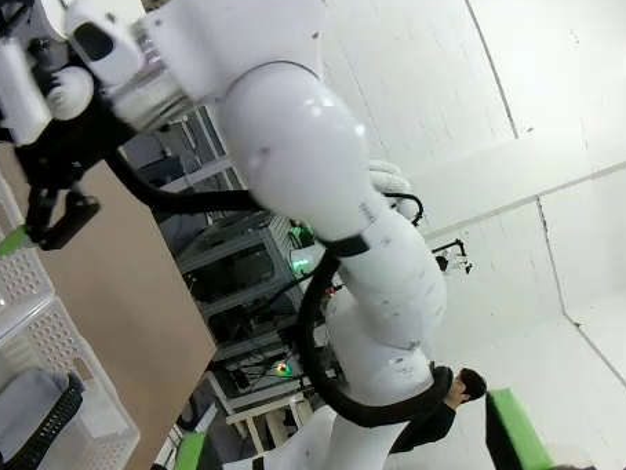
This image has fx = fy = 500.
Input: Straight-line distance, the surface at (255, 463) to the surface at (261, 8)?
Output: around 79.5 centimeters
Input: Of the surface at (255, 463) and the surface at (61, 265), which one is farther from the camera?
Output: the surface at (255, 463)
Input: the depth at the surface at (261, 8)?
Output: around 34.7 centimeters
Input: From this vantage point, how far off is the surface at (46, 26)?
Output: around 81.6 centimeters
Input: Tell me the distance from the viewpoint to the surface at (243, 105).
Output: around 35.5 centimeters
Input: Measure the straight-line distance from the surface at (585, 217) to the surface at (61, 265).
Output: around 439.9 centimeters
